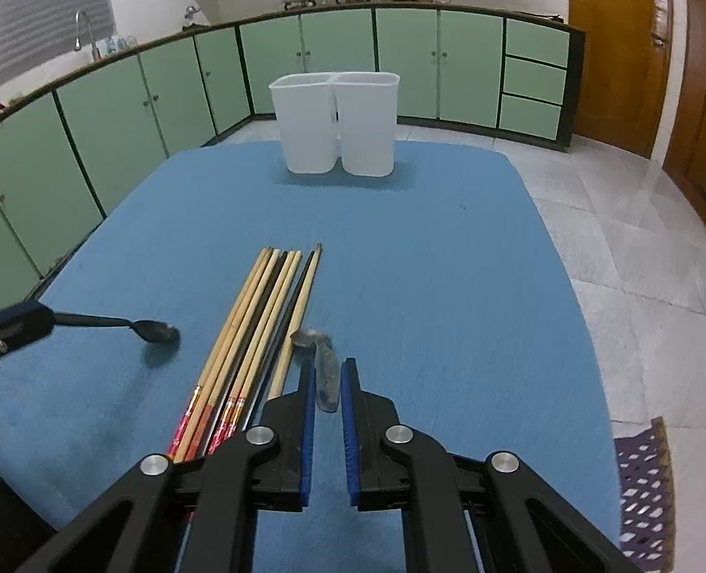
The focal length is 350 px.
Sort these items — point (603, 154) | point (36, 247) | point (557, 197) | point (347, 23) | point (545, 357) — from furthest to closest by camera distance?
point (603, 154)
point (347, 23)
point (557, 197)
point (36, 247)
point (545, 357)

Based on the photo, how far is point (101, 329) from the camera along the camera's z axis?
0.256 metres

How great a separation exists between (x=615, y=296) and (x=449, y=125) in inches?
55.37

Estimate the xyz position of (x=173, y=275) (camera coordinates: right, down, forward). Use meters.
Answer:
(-0.174, -0.011, 0.303)

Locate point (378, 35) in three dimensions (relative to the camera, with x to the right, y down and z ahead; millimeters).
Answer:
(172, -1420, 1567)

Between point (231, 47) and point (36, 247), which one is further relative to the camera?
point (231, 47)

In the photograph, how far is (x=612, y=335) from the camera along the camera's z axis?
2.632ft

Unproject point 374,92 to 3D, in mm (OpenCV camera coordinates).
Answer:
(26, -209, 330)

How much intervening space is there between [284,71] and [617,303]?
2195 mm

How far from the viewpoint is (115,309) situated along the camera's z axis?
27.3 centimetres

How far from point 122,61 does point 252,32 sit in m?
0.984

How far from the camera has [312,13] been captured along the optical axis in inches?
60.97

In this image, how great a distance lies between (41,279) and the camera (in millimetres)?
998

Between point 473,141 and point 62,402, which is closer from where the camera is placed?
point 62,402

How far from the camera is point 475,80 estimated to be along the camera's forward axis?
5.222 ft

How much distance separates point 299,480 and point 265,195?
14.87 inches

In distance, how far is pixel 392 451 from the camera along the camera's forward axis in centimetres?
7.5

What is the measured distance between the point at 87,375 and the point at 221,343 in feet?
0.438

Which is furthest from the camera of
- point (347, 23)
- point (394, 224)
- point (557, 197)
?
point (347, 23)

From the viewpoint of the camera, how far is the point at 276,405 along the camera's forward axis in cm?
9.4

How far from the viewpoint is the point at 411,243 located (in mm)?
319
